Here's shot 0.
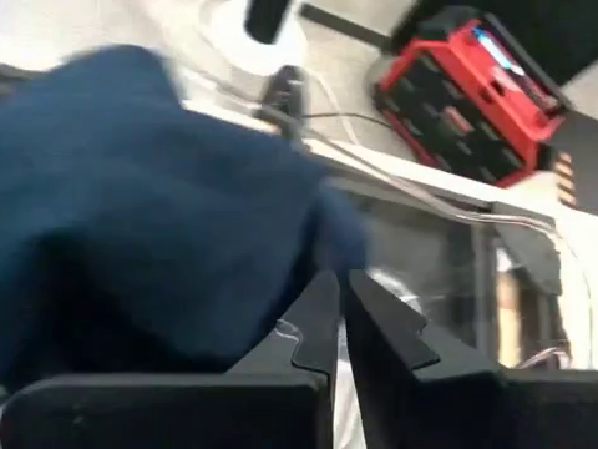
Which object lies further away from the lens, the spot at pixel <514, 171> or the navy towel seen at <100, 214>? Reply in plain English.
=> From the camera's viewpoint, the farther of the spot at pixel <514, 171> and the navy towel seen at <100, 214> is the spot at pixel <514, 171>.
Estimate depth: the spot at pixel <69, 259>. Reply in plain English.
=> The depth of the spot at pixel <69, 259> is 0.10 meters.
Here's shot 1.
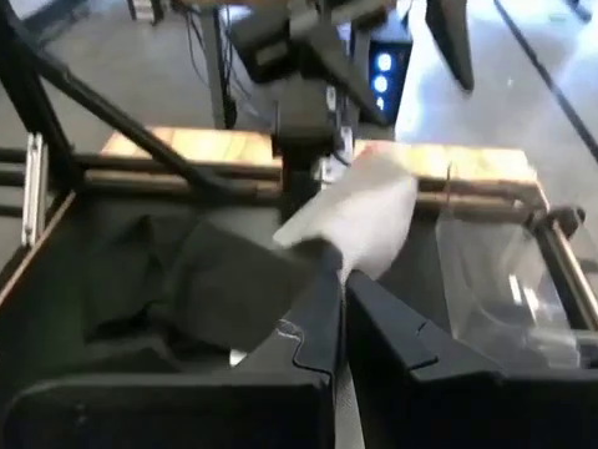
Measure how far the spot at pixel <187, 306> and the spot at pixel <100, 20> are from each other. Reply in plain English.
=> The spot at pixel <187, 306> and the spot at pixel <100, 20> are 3.55 meters apart.
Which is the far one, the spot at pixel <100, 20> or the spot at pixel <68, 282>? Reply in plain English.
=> Of the spot at pixel <100, 20> and the spot at pixel <68, 282>, the one sitting further away is the spot at pixel <100, 20>.
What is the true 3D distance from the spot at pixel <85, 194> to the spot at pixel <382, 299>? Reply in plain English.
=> A straight line from the spot at pixel <85, 194> to the spot at pixel <382, 299> would be 0.66 meters long.
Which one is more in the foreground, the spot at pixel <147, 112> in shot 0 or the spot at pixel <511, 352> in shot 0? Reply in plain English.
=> The nearer to the camera, of the spot at pixel <147, 112> in shot 0 and the spot at pixel <511, 352> in shot 0, is the spot at pixel <147, 112> in shot 0.
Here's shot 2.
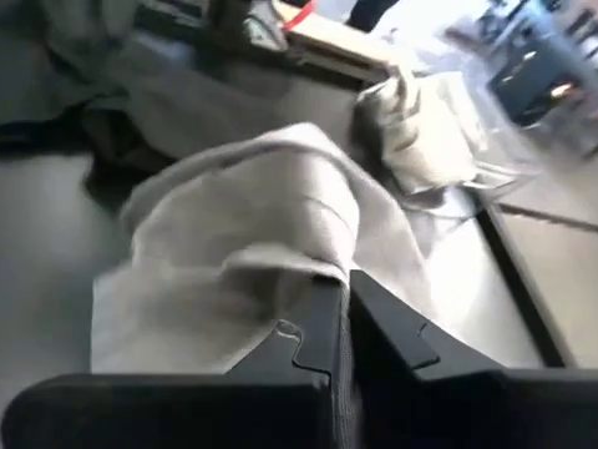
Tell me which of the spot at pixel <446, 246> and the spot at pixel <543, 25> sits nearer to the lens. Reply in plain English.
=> The nearer to the camera, of the spot at pixel <446, 246> and the spot at pixel <543, 25>, is the spot at pixel <446, 246>.
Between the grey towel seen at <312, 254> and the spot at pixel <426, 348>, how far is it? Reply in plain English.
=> Between the spot at pixel <426, 348> and the grey towel seen at <312, 254>, the distance is 0.05 meters.
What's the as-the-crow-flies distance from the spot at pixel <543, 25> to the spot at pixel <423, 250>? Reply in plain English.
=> The distance of the spot at pixel <543, 25> from the spot at pixel <423, 250> is about 3.50 meters.
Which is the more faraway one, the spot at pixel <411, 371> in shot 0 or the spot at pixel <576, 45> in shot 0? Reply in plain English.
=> Between the spot at pixel <576, 45> in shot 0 and the spot at pixel <411, 371> in shot 0, the one that lies farther from the camera is the spot at pixel <576, 45> in shot 0.
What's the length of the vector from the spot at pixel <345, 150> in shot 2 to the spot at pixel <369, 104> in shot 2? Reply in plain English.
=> A string stretched from the spot at pixel <345, 150> in shot 2 to the spot at pixel <369, 104> in shot 2 would measure 0.10 meters.
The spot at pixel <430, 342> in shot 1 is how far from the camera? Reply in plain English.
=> From where the picture was taken, the spot at pixel <430, 342> in shot 1 is about 0.07 meters away.
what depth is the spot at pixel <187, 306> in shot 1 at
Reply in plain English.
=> The camera's distance to the spot at pixel <187, 306> in shot 1 comes out to 0.44 meters.
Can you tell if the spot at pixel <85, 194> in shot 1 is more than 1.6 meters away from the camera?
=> nope
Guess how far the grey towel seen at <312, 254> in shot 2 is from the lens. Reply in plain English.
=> From the lens, the grey towel seen at <312, 254> in shot 2 is about 0.11 meters away.
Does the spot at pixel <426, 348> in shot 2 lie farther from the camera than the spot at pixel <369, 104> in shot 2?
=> nope
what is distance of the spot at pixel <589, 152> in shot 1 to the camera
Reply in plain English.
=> The distance between the lens and the spot at pixel <589, 152> in shot 1 is 2.16 meters.
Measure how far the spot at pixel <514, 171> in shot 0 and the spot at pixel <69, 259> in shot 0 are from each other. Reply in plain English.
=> Taking depth into account, the spot at pixel <514, 171> in shot 0 and the spot at pixel <69, 259> in shot 0 are 1.27 meters apart.
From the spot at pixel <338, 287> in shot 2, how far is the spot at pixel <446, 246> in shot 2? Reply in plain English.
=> The 3D distance between the spot at pixel <338, 287> in shot 2 and the spot at pixel <446, 246> in shot 2 comes to 0.45 meters.
